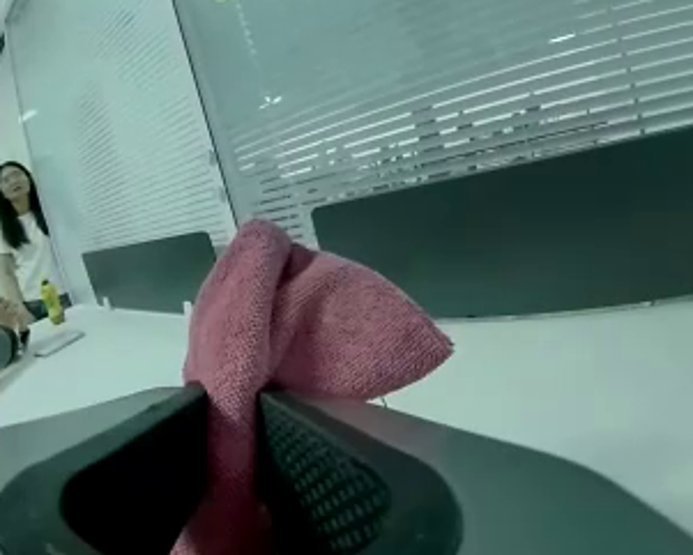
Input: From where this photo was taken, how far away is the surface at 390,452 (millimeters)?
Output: approx. 74 millimeters
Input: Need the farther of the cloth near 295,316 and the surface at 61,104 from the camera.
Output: the surface at 61,104
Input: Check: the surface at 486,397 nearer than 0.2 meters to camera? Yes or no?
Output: no
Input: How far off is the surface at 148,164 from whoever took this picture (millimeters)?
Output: approx. 859 millimeters
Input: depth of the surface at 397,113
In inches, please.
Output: approx. 22.9 inches
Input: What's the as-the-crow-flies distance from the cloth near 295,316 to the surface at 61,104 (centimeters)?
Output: approx. 152.0 centimeters
